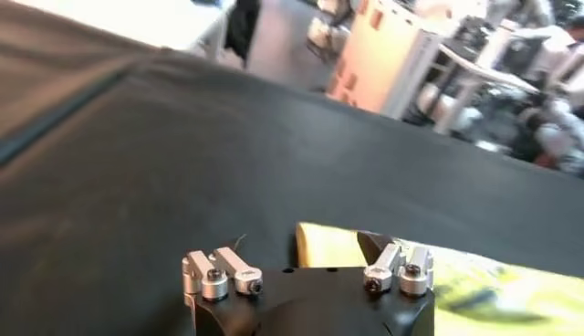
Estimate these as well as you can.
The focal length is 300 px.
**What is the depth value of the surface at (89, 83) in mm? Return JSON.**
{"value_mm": 365}

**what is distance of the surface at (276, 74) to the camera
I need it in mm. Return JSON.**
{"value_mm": 2594}

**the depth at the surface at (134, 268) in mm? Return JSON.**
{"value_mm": 217}

